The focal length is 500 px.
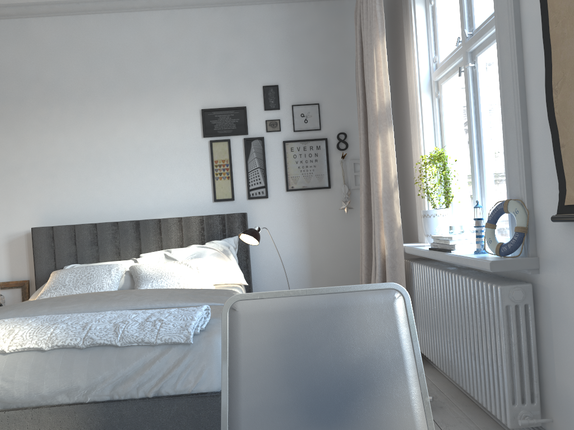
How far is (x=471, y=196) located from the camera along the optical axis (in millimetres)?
2746

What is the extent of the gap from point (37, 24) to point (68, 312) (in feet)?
8.74

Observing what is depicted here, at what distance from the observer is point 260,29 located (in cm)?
408

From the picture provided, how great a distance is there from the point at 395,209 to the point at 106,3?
9.28 ft

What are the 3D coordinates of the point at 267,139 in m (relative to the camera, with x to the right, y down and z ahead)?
(-0.16, -0.70, 4.09)

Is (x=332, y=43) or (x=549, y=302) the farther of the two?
(x=332, y=43)

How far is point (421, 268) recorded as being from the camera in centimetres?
287

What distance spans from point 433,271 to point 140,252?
2.29m

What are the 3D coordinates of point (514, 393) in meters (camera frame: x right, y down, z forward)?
(0.87, 0.64, 1.89)

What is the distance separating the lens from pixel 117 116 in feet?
13.3

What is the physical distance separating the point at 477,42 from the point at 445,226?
0.97 m

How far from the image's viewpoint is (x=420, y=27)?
10.2 ft

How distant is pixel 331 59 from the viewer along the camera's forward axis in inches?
161

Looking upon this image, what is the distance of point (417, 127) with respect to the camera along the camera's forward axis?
315 centimetres

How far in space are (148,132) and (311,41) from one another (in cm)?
153

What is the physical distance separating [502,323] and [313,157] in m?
2.47

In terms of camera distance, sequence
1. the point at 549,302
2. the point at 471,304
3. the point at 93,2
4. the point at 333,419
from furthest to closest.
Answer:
the point at 93,2 > the point at 471,304 > the point at 549,302 > the point at 333,419

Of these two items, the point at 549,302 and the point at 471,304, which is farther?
the point at 471,304

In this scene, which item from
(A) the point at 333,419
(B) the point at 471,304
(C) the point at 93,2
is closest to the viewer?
(A) the point at 333,419

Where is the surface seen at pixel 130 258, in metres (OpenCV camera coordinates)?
(-1.22, 0.27, 3.89)

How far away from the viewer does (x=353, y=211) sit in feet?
13.5

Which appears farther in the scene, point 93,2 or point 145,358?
point 93,2

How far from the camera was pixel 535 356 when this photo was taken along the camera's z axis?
6.17 feet
